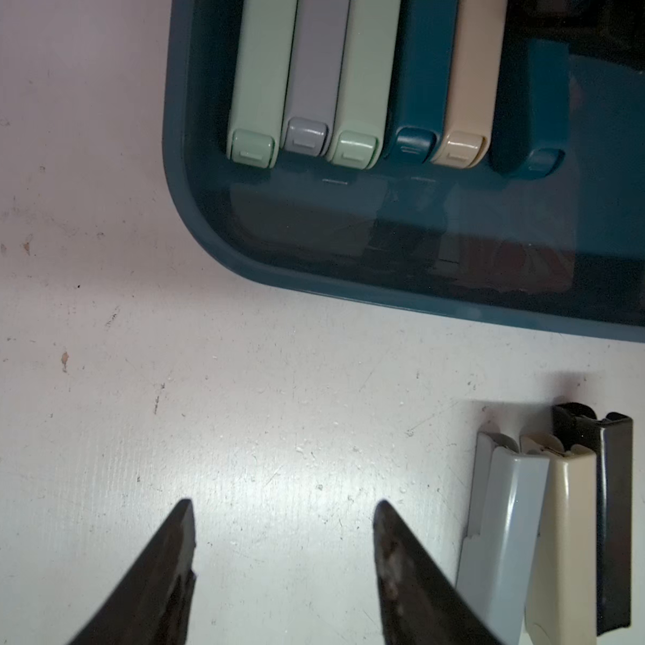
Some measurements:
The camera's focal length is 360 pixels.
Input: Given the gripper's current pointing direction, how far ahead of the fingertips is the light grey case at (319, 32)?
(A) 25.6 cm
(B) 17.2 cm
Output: (B)
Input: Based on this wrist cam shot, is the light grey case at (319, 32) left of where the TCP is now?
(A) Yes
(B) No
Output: (B)
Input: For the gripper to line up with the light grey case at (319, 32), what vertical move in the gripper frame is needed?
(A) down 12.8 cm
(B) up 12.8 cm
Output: (B)
